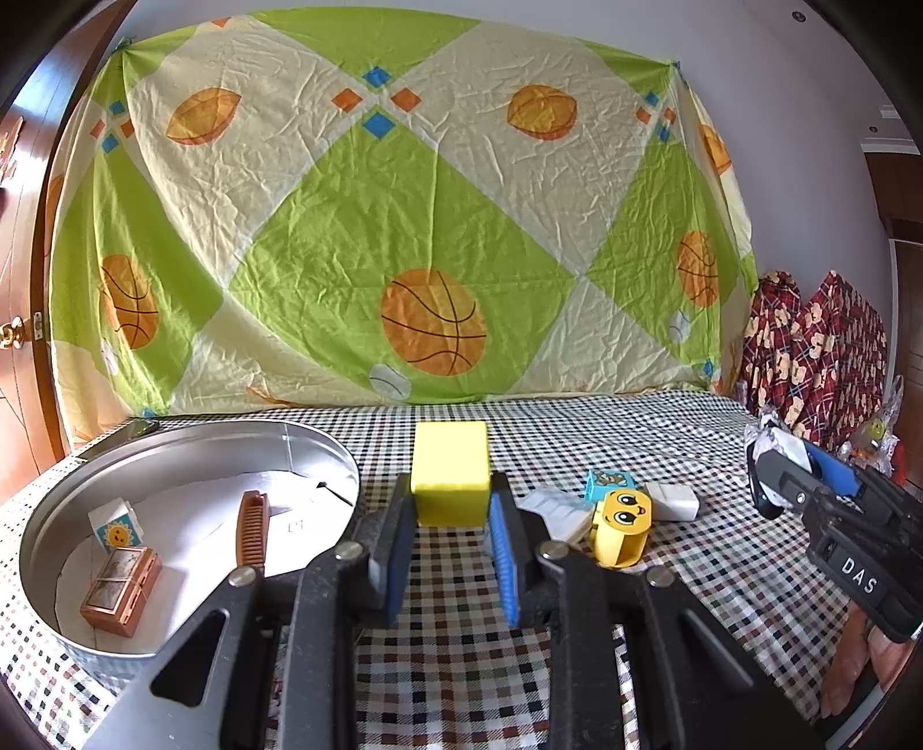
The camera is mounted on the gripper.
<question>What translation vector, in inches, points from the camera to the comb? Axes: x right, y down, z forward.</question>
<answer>-5.5, 3.8, 8.1</answer>
